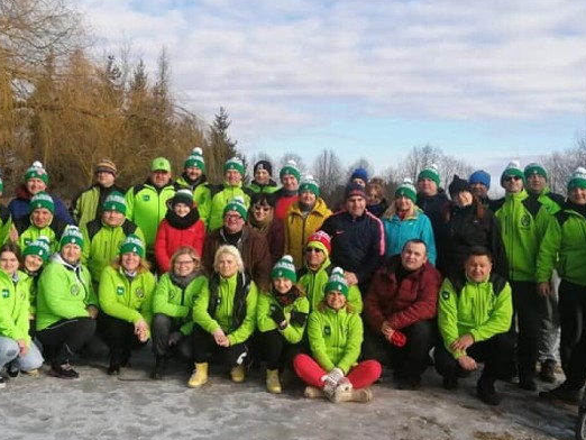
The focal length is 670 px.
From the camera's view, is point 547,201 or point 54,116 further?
point 54,116

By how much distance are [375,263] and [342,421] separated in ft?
5.96

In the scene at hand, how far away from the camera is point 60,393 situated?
557 cm

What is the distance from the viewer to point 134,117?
1889cm

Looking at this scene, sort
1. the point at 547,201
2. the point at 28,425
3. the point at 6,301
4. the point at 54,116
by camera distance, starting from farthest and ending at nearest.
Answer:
the point at 54,116 > the point at 547,201 > the point at 6,301 > the point at 28,425

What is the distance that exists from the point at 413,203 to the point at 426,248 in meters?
0.68

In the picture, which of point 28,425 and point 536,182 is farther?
point 536,182

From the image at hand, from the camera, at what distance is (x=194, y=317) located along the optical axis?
20.0 feet

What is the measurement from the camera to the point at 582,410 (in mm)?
5029

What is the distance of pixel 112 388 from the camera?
19.1 ft

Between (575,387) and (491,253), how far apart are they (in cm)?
137

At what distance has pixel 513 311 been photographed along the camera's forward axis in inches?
261

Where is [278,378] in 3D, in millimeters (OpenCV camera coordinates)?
(-135, 1467, 6181)

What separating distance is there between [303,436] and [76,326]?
2519mm

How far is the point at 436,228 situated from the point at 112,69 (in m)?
13.9

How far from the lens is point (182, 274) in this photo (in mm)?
6341

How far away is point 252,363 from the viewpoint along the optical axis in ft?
21.2

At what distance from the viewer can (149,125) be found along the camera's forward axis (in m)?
19.5

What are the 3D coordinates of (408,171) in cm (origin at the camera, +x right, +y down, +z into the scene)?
(1152, -494, 6792)

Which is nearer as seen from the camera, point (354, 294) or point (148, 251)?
point (354, 294)

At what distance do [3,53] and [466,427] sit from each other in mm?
12621

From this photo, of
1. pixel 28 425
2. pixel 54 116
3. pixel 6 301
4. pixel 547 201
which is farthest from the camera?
pixel 54 116

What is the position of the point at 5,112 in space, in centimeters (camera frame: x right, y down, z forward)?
(-621, -231, 1396)
